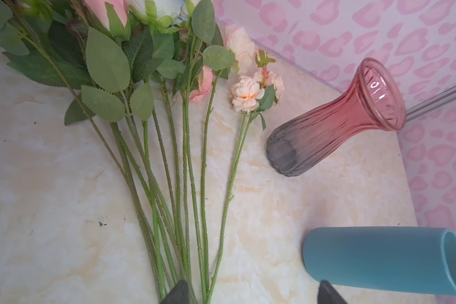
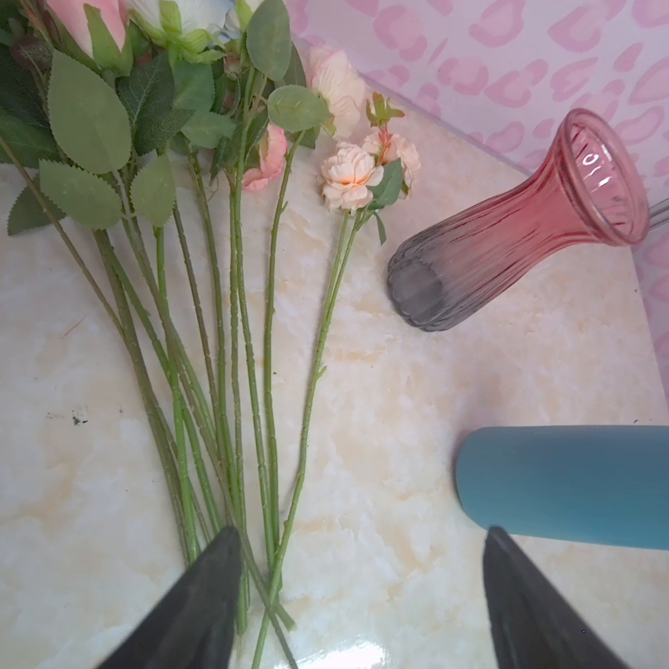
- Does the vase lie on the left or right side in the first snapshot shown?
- Right.
